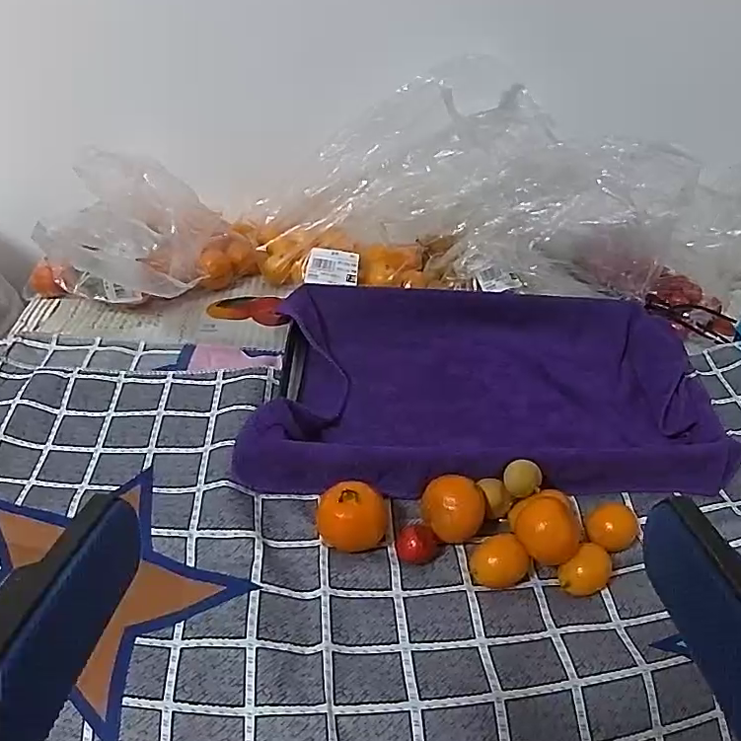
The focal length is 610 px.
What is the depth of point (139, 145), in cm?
60.4
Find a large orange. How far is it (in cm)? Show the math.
Location: (351, 512)
Opposite edges: (316, 516), (388, 516)
Size in pixels = 388 - 316 = 72 px
True size: about 4.2 cm
Distance = focal length * true size / size in pixels = 610 * 4.2 / 72 = 35.6 cm
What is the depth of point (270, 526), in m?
0.362
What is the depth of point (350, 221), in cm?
59.4
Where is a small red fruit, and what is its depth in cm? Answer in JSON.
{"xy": [416, 544], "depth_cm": 34.0}
